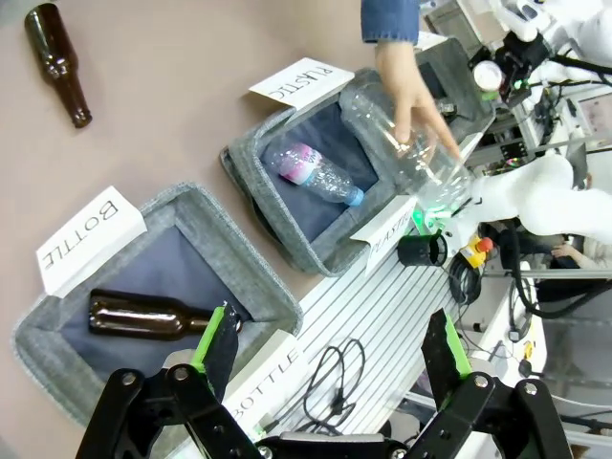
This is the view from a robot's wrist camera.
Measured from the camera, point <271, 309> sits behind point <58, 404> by 0.184 meters.
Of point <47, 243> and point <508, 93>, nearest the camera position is point <47, 243>.
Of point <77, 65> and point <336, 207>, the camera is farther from point <336, 207>.
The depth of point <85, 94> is 0.374 meters.
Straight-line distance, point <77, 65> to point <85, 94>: 0.045 meters.
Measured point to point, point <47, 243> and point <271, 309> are 0.302 meters apart.
